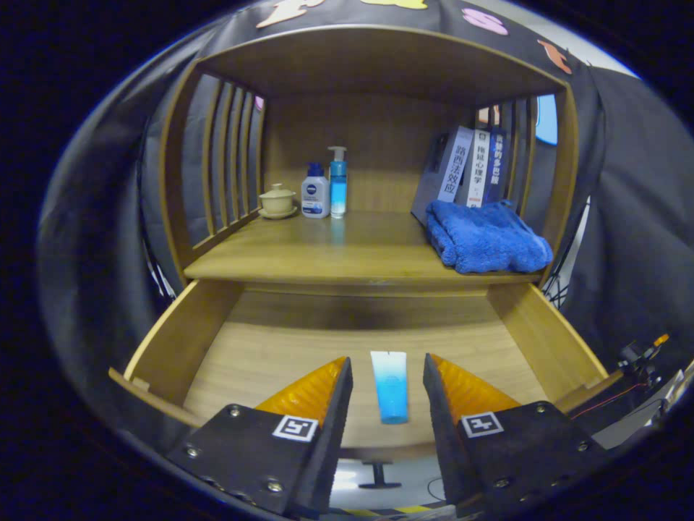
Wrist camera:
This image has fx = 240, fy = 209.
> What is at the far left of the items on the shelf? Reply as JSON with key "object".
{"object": "lidded cup on a saucer"}
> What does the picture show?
A two-fingered gripper with orange pads reaches toward a blue and white tube in an open wooden drawer, below a shelf holding a lidded cup, bottles, books and a blue towel.
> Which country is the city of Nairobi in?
Kenya
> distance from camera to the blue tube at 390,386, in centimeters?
25.0 centimetres
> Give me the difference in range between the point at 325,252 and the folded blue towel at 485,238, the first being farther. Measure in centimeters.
7.5 centimetres
